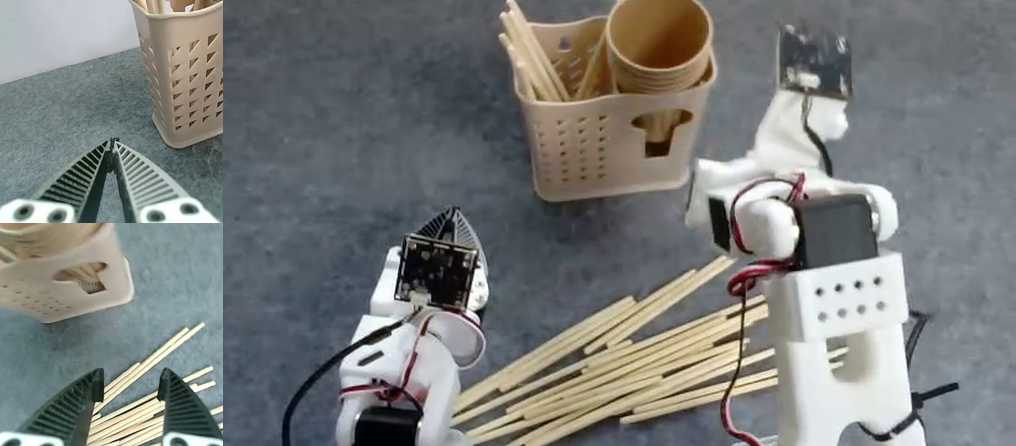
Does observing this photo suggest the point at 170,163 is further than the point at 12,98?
No

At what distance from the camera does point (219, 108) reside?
0.720 ft

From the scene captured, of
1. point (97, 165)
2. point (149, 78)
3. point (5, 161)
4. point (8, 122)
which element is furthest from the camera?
point (8, 122)

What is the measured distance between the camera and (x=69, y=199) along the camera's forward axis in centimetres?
8.2

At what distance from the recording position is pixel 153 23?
15.0cm

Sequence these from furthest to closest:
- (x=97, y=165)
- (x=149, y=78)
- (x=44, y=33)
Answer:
(x=44, y=33) → (x=149, y=78) → (x=97, y=165)

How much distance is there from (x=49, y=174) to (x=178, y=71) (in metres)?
0.201

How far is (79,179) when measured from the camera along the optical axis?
0.094m

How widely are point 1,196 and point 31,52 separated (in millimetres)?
301

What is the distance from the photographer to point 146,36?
178 millimetres

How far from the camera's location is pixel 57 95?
0.398m

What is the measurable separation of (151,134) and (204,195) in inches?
3.78

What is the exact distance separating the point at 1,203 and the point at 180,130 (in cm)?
23.0

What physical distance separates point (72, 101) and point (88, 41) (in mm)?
151

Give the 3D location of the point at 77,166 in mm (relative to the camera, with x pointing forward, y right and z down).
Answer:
(103, -17, 27)

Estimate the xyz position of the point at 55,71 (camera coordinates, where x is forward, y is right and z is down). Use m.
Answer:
(0.468, -0.123, -0.088)

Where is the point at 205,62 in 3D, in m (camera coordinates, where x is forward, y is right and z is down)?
(0.175, 0.079, -0.041)

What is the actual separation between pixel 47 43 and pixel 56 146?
0.244m

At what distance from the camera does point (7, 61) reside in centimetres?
46.5

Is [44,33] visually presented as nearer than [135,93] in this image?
No

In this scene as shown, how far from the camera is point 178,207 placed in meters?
0.071

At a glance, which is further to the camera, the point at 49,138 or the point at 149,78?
the point at 49,138

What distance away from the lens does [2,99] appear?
1.445 ft
